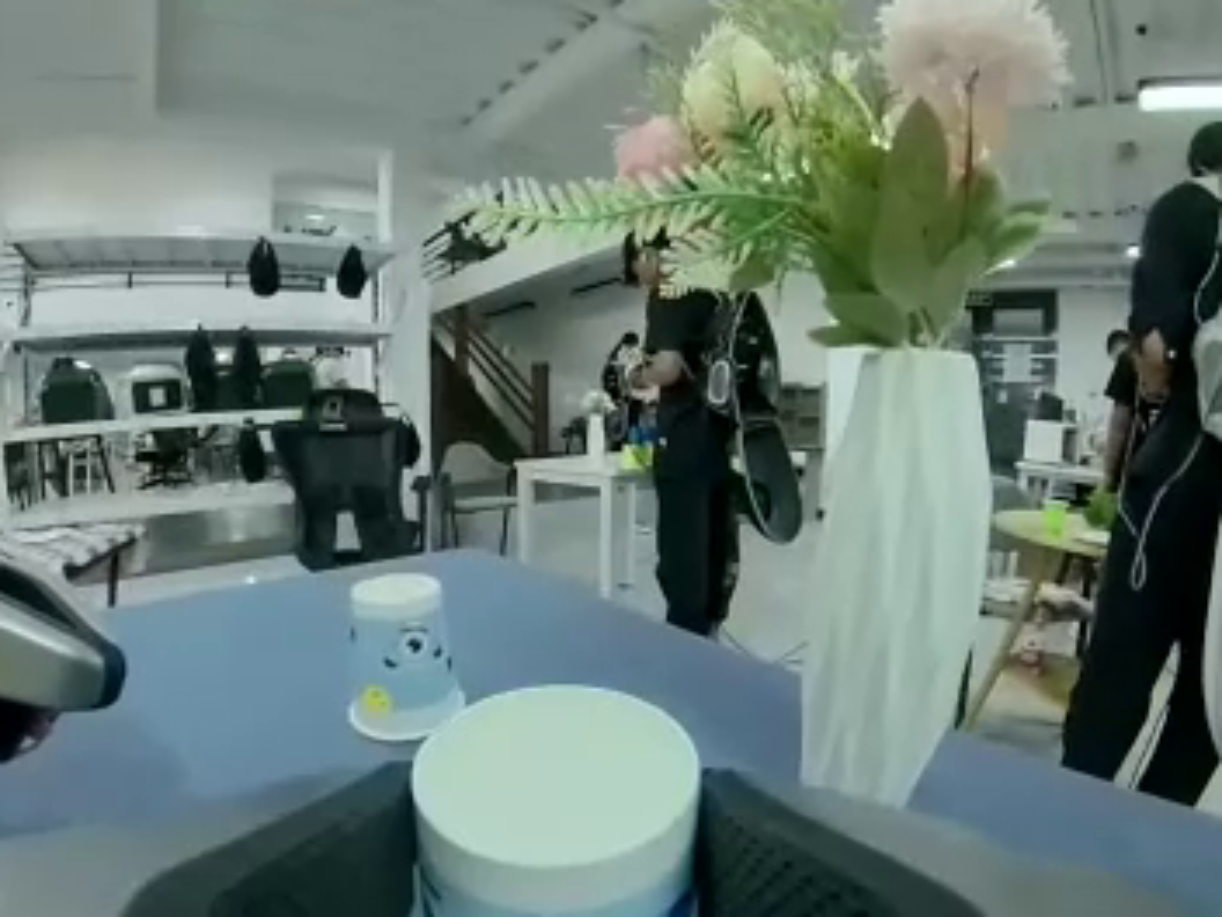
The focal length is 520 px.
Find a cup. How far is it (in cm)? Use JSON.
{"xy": [404, 658], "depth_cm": 28.4}
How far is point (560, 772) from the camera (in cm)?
8.3
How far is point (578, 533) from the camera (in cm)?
425.9
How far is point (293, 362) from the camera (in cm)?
240.6
